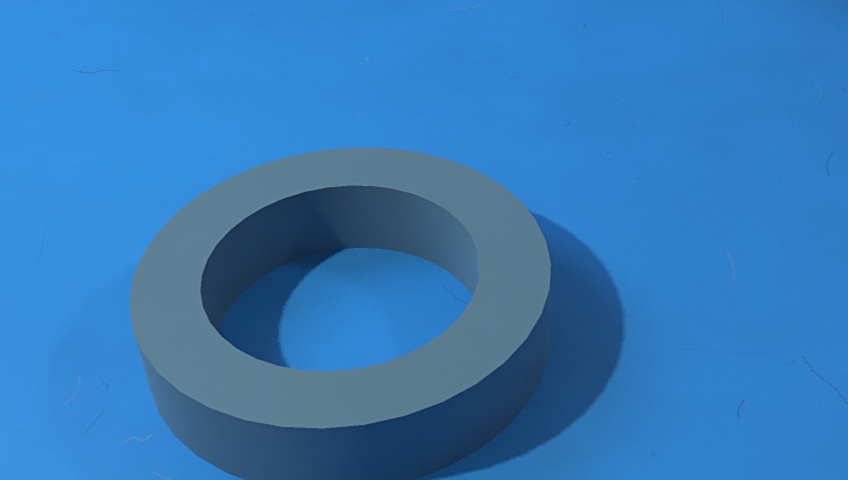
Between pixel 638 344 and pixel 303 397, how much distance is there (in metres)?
0.098

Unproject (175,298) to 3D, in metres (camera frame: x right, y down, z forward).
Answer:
(-0.067, 0.016, 0.356)

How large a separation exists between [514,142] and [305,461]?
0.157m

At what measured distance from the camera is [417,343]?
14.61 inches

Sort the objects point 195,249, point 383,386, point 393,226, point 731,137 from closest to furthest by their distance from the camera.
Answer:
point 383,386 → point 195,249 → point 393,226 → point 731,137

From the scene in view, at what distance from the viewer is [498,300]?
0.347 m

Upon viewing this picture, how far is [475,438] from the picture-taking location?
0.336m

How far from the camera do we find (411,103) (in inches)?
18.24

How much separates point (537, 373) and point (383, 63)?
0.172 metres

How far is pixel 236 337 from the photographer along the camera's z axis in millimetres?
378

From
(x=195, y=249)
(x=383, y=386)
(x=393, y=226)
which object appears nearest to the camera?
(x=383, y=386)

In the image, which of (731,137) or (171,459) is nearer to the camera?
(171,459)

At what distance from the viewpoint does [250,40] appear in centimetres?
50.3

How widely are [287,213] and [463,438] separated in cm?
9.5

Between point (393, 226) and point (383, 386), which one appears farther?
point (393, 226)

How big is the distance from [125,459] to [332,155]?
11.2 cm

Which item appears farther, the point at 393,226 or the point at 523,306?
the point at 393,226

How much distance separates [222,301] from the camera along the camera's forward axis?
38.2 cm

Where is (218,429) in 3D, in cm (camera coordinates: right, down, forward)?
(-5.1, 4.7, 32.8)

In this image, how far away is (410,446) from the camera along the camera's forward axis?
1.067 feet

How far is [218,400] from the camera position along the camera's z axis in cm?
32.6

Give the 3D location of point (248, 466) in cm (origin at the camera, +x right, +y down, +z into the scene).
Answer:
(-4.4, 5.7, 33.2)

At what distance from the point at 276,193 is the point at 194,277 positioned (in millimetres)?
41
